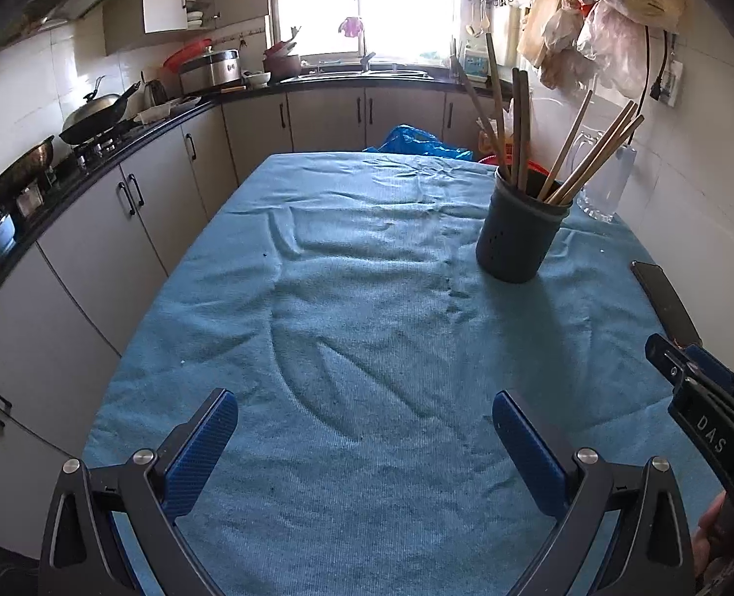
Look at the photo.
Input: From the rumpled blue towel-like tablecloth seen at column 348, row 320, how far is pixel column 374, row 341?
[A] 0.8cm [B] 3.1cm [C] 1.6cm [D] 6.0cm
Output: [B] 3.1cm
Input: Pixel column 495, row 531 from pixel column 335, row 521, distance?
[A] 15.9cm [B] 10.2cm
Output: [B] 10.2cm
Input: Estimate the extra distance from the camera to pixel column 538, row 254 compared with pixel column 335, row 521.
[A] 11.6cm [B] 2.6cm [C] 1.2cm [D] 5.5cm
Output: [A] 11.6cm
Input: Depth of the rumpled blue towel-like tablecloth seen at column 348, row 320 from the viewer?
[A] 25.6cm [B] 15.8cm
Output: [A] 25.6cm
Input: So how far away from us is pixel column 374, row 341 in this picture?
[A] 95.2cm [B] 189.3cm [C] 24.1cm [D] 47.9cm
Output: [C] 24.1cm
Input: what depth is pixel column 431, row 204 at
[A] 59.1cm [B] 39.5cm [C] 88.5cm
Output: [B] 39.5cm
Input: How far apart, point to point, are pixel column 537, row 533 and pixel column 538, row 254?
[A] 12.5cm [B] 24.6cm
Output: [B] 24.6cm
